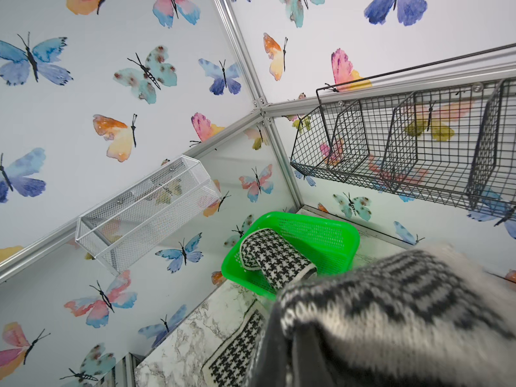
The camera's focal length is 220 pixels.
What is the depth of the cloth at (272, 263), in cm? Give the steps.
Actual span ≈ 11.7 cm
Endpoints: (263, 274), (290, 243)
Span in pixels = sqrt((290 - 263)^2 + (274 - 243)^2) = 41 px
Distance = focal length * actual span / span in pixels = 220 * 11.7 / 41 = 62.8 cm
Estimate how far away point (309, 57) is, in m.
0.530
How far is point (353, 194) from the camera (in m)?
0.694
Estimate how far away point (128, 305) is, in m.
0.629
